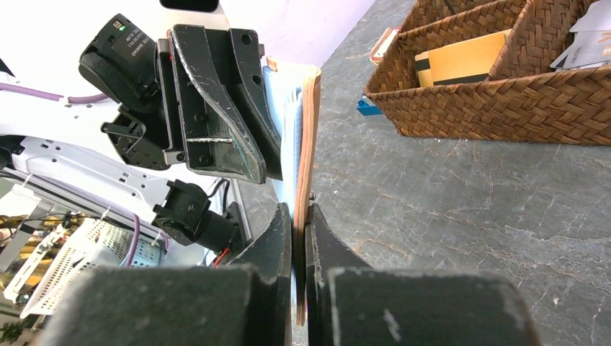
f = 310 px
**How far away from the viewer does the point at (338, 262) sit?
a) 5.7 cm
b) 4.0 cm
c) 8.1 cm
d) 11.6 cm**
c

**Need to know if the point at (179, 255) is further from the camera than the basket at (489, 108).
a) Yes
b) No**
a

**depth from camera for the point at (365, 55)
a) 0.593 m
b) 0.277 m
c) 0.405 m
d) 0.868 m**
a

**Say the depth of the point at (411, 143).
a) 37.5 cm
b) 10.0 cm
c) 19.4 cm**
a

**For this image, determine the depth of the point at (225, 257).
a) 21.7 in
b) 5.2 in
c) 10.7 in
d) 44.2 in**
a

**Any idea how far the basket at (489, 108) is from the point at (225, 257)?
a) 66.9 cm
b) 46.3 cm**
b

